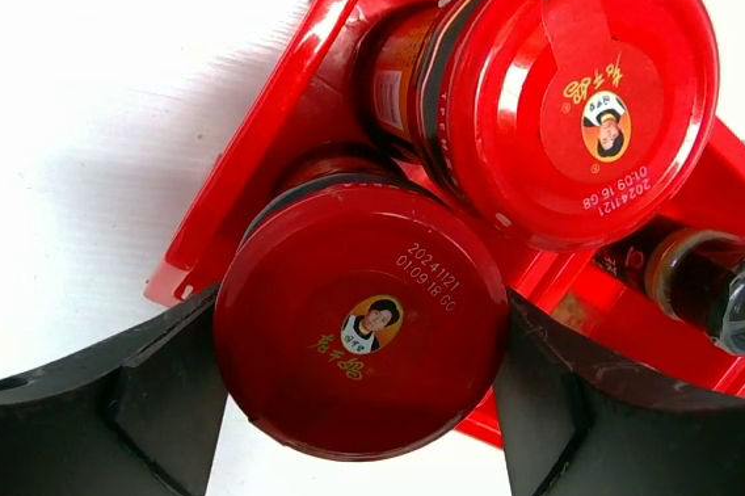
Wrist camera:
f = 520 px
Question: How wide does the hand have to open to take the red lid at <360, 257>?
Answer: 65 mm

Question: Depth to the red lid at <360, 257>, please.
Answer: 108 mm

